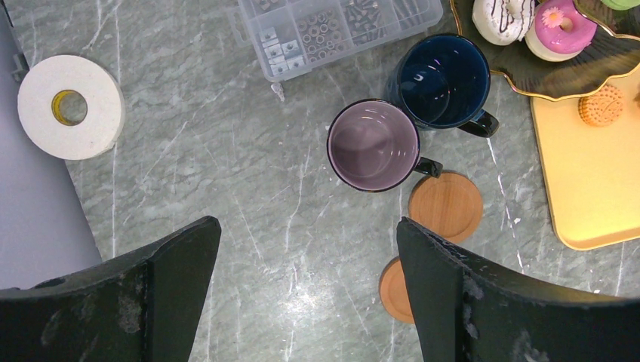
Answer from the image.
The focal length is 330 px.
If the image were mistakenly rotated 180 degrees, which side of centre would the white tape roll land on, right or left? -> right
If this photo were mirrored by mistake, on which side of the navy mug would the white tape roll appear, left or right? -> right
If you numbered the navy mug and the pink donut from right to left, which would get number 1: the navy mug or the pink donut? -> the pink donut
